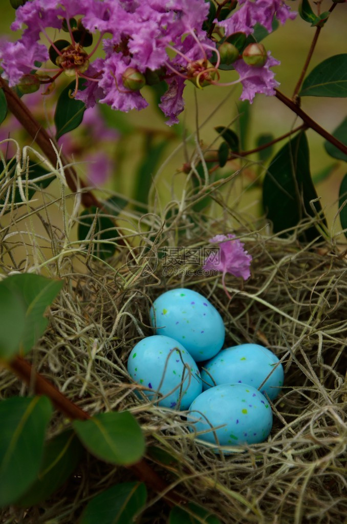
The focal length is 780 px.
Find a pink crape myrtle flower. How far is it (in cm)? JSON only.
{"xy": [230, 258], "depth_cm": 28.3}
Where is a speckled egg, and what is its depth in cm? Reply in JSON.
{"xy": [232, 415], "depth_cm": 24.2}
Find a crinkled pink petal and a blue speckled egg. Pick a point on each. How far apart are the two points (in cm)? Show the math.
Crinkled pink petal: pixel (257, 78), depth ≈ 23.7 cm
Blue speckled egg: pixel (245, 369), depth ≈ 26.5 cm
Difference in the image plane ≈ 9.2 cm
Depth difference = 26.5 - 23.7 = 2.8 cm
Total distance = √(difference in the image plane² + depth difference²) = √(9.2² + 2.8²) = 9.6 cm
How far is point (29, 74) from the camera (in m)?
0.239
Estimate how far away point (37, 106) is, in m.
0.364
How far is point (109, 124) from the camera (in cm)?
38.9
